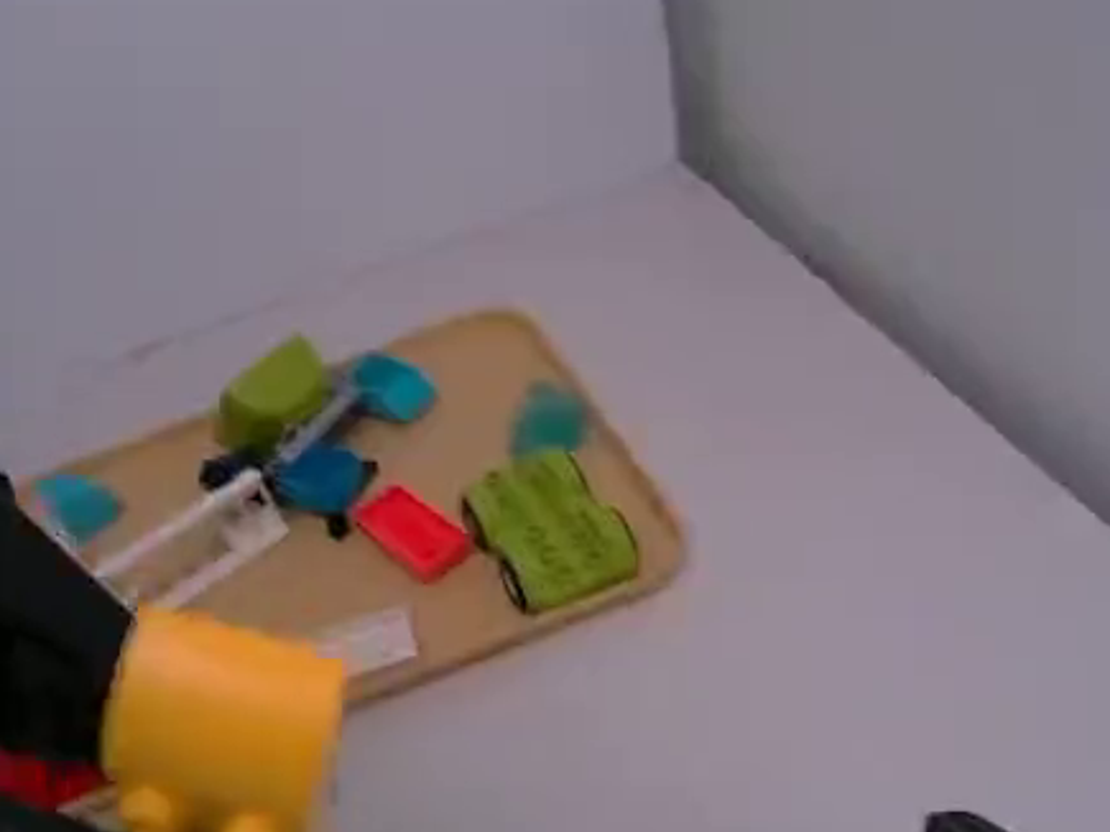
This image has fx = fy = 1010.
true width of the car near (x=562, y=547) ... 2.2 inches.
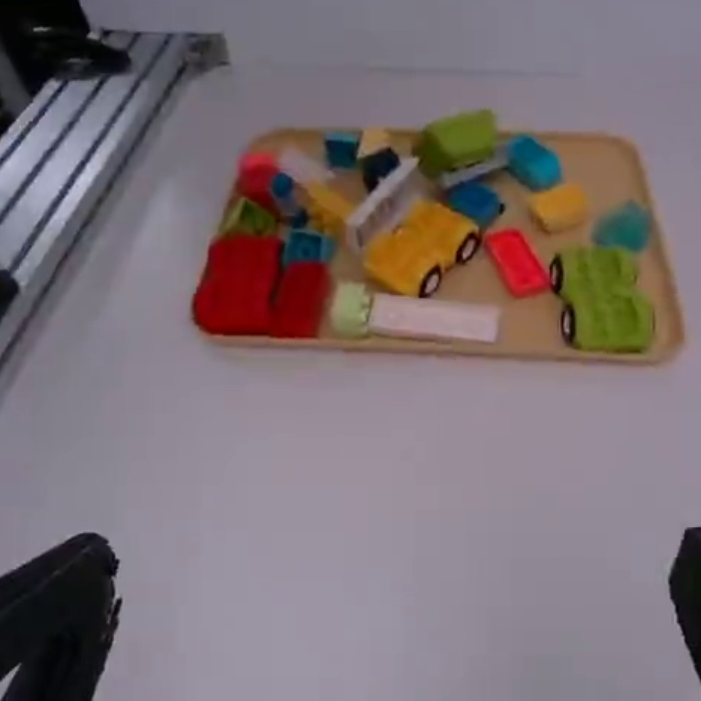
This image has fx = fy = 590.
true width of the red block near (x=303, y=289) ... 1.5 inches.
